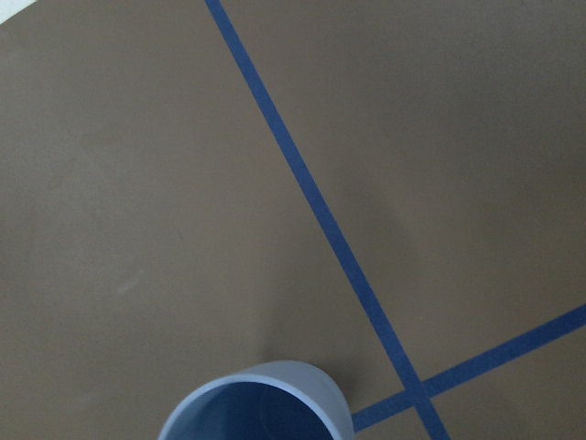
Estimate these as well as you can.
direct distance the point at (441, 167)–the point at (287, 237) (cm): 10.6
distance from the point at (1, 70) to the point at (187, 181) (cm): 19.3
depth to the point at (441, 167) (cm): 26.4
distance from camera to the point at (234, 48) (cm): 30.4
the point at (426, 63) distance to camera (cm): 27.6
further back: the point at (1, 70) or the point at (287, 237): point at (1, 70)
